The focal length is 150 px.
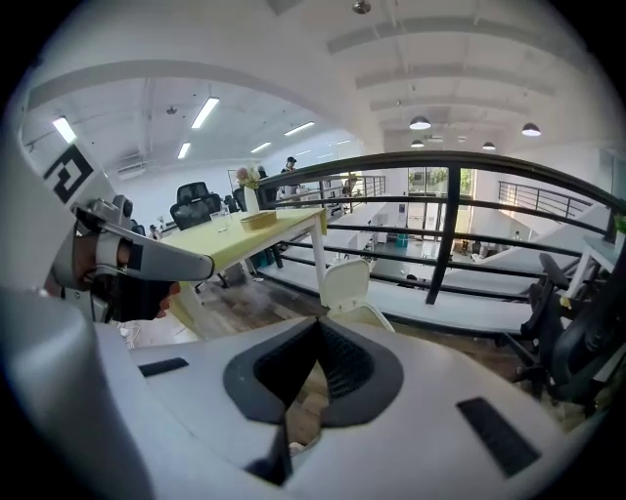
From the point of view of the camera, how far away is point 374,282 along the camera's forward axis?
45.22 inches

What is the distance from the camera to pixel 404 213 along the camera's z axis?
5960 millimetres

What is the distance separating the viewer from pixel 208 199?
126.4cm

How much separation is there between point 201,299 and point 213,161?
5789mm

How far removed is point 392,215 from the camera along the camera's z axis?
246.10 inches

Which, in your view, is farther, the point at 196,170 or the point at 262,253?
the point at 196,170

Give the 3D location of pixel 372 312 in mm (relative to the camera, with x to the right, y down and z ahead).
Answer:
(233, 279, 563)

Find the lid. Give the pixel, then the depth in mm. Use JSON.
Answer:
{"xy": [344, 284], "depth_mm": 553}

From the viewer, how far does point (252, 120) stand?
143.26 inches

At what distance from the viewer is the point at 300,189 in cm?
318.9

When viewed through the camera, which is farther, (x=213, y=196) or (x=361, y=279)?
(x=213, y=196)

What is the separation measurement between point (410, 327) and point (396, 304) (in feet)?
0.59

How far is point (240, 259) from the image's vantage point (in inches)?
19.10

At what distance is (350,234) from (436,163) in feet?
8.84

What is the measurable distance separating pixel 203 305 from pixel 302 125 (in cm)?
546.5

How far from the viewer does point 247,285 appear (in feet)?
5.03

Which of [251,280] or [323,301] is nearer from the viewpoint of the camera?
[323,301]

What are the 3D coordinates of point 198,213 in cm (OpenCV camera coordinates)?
(-115.3, -32.2, 119.3)
